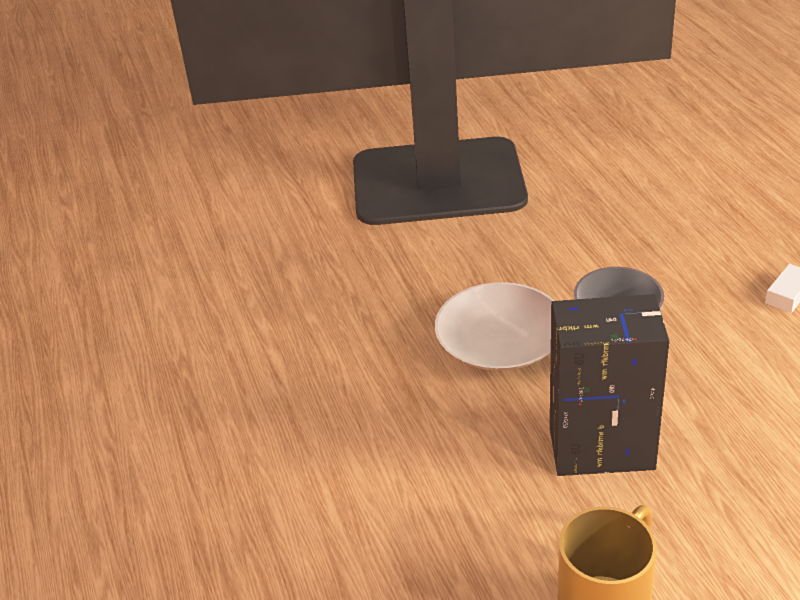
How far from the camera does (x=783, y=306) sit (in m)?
1.242

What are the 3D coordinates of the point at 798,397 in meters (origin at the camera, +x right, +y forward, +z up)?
(0.402, 1.143, -0.098)

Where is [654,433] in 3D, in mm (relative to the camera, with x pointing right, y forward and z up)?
(236, 1050, -124)

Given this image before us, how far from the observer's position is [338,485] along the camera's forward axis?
1.098 m

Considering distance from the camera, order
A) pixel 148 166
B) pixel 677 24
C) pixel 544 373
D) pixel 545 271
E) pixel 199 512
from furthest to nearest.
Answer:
pixel 677 24
pixel 148 166
pixel 545 271
pixel 544 373
pixel 199 512

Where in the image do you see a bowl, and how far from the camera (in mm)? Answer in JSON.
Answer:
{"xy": [496, 326], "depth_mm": 1254}

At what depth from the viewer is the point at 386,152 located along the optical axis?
1537 millimetres

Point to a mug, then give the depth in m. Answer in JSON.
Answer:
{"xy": [607, 555], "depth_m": 0.970}

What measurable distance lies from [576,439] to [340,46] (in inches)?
22.71

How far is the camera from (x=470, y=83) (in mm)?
1686

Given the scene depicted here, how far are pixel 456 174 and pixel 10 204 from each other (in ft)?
1.977

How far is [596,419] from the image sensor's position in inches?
40.83

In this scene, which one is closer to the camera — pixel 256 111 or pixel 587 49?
pixel 587 49

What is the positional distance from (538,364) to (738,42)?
2.562ft

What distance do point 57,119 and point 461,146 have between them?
0.620 meters

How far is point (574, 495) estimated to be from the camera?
1067 mm

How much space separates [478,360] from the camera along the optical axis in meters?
1.213

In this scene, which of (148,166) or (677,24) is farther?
(677,24)

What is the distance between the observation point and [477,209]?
1.420 m
